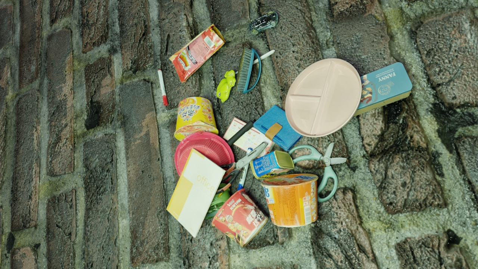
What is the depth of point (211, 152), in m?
1.004
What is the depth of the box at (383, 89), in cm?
91.9
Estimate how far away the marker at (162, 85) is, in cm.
124.5
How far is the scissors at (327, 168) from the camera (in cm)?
96.1
